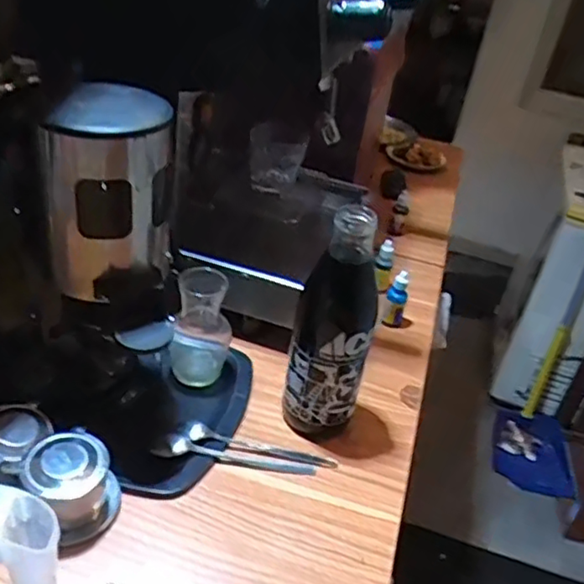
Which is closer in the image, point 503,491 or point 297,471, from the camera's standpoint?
point 297,471

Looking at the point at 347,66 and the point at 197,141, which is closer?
the point at 197,141

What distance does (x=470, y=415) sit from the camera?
189.2 centimetres

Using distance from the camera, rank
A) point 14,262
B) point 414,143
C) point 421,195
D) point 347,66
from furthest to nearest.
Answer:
point 414,143 > point 421,195 > point 347,66 > point 14,262

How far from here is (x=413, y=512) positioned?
172.1 centimetres

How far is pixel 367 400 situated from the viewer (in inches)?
29.77

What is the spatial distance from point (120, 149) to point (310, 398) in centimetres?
32.2

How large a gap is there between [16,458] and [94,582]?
0.13 metres

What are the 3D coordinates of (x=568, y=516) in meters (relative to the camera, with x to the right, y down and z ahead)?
(0.801, 0.650, 1.805)

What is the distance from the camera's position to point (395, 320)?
876mm

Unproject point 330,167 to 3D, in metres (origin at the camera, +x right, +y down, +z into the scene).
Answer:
(0.064, -0.210, 1.051)

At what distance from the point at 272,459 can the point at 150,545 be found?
0.16 m

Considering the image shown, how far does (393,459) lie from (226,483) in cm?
18.3

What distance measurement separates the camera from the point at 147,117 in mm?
516

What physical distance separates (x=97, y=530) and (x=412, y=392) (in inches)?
15.66

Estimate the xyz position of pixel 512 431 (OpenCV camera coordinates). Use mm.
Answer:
(704, 447, 1992)

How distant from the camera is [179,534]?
1.878ft

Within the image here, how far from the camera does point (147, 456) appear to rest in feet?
2.09

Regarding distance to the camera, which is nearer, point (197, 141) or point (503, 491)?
point (197, 141)

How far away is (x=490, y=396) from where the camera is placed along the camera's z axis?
6.880 feet

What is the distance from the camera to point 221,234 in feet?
2.75

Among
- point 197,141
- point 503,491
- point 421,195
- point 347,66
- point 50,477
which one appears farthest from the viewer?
point 503,491

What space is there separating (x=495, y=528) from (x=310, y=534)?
133.9 centimetres
